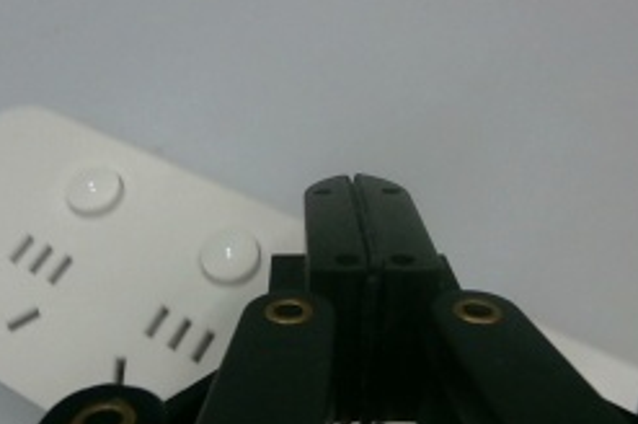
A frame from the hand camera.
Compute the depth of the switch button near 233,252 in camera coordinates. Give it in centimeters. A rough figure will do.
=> 14 cm.
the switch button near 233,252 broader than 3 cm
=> No.
